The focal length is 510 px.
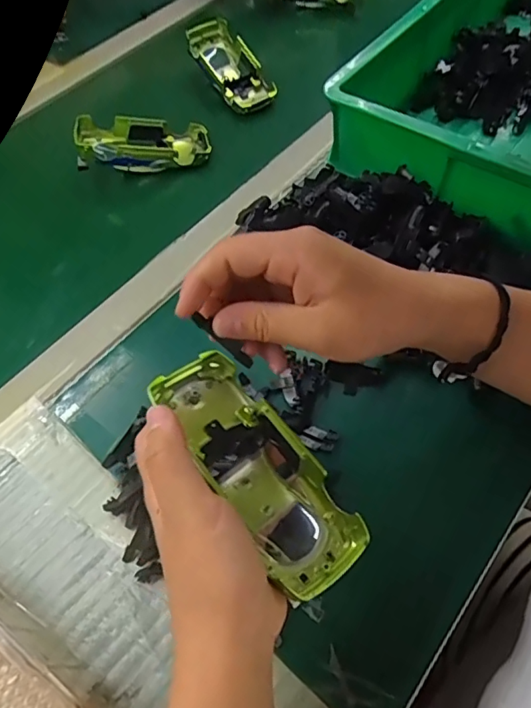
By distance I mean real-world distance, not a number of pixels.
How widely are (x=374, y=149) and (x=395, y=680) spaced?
0.39 meters

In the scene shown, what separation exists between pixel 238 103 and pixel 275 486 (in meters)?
0.45

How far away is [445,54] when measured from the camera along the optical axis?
0.53 m

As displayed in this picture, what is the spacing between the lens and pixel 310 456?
0.26 m

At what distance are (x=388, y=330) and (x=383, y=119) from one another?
231 mm

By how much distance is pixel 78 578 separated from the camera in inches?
12.03

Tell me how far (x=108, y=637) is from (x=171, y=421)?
0.15 meters

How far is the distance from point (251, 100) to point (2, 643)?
538mm

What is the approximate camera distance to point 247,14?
869mm

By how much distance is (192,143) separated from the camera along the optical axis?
53.5 cm

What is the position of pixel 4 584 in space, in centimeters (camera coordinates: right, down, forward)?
(-15.8, 13.9, 30.6)

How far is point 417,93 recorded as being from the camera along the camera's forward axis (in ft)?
1.75

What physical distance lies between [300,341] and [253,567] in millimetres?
106

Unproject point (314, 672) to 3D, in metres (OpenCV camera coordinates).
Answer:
(0.027, 0.172, 0.274)

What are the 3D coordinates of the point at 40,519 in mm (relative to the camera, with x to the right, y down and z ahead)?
(-145, 106, 326)

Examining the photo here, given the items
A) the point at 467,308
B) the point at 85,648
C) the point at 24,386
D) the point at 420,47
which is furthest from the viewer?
the point at 420,47

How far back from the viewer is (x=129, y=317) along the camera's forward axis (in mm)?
406

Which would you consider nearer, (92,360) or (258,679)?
(258,679)

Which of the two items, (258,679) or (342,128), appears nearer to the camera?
(258,679)

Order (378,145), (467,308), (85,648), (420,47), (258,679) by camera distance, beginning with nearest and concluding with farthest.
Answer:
(258,679)
(467,308)
(85,648)
(378,145)
(420,47)

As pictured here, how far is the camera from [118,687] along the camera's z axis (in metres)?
0.28

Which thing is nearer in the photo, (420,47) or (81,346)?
(81,346)

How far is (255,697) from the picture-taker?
0.668 feet
